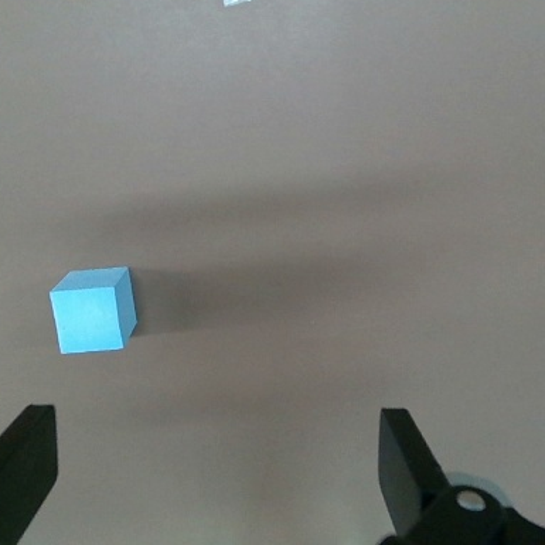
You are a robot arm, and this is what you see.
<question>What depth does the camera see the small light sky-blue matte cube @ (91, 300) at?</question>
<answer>0.496 m.</answer>
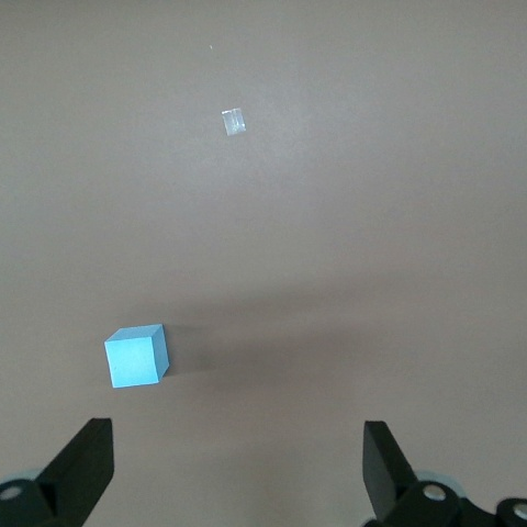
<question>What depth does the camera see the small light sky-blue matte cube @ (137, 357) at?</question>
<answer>0.529 m.</answer>
